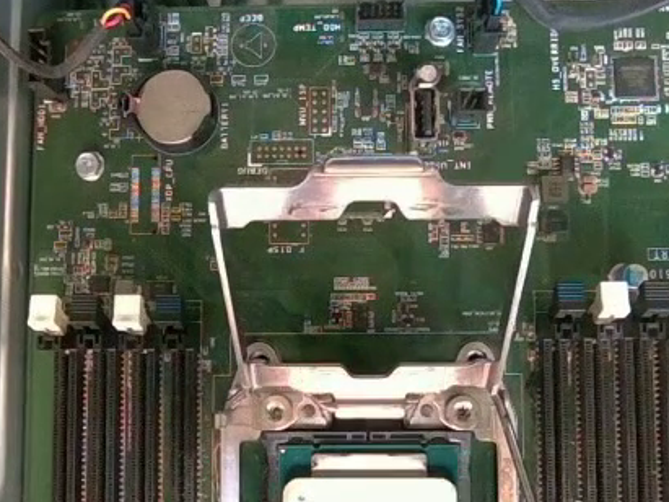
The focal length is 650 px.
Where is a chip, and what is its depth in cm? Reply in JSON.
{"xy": [635, 74], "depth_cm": 17.1}
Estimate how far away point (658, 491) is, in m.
0.159
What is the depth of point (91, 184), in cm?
17.3
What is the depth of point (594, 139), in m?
0.170
